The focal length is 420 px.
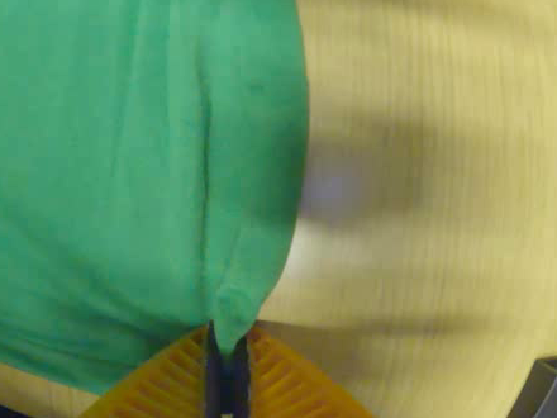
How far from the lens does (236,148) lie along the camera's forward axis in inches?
5.31

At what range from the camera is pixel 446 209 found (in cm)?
13.7

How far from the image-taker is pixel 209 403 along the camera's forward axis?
0.094 meters

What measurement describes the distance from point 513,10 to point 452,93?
5.8 centimetres

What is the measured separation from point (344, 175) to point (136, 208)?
0.074 m

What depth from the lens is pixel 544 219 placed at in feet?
0.446

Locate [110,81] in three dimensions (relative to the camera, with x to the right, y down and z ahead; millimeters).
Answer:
(-62, -53, 135)

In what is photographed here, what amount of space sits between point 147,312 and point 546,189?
0.161 metres

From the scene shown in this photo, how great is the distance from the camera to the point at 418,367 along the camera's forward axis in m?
0.142

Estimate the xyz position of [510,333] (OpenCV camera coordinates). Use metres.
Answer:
(0.095, 0.061, 0.139)

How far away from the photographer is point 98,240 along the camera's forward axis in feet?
0.453

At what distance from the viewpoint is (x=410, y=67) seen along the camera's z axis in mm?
135

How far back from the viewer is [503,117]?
13.5cm

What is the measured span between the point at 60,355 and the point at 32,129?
0.107m

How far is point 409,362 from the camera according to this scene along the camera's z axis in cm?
14.1

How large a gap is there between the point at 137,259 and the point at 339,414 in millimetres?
90

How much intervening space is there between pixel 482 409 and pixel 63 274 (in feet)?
0.619

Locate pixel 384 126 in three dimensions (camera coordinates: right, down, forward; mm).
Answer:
(38, -32, 136)
